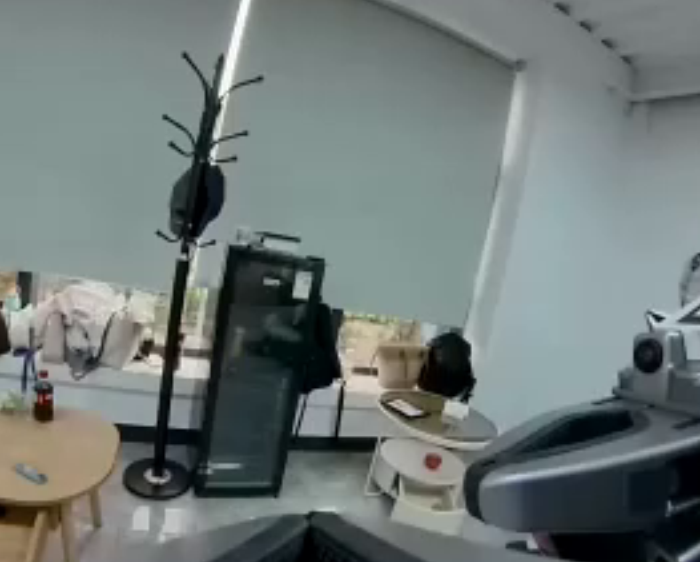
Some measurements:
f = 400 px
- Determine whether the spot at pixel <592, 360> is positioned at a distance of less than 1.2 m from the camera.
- No
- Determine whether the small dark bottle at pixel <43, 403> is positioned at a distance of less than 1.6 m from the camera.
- Yes
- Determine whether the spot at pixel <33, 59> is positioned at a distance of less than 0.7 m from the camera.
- No
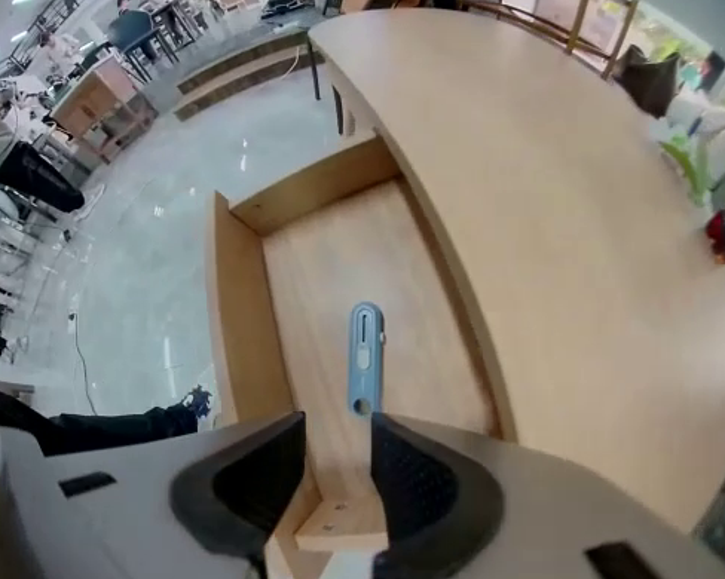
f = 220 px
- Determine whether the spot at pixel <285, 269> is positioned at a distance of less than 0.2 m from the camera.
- No
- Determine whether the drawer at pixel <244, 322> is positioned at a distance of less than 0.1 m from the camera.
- No
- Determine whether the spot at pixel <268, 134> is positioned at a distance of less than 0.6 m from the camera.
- No
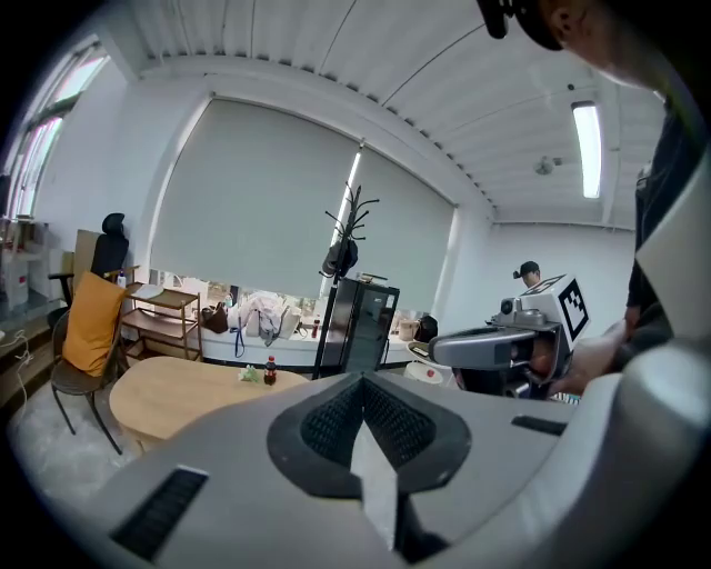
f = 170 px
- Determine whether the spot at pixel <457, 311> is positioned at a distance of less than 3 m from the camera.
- Yes
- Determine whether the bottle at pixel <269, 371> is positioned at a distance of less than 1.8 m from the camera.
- Yes
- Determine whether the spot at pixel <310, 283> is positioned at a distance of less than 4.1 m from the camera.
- Yes
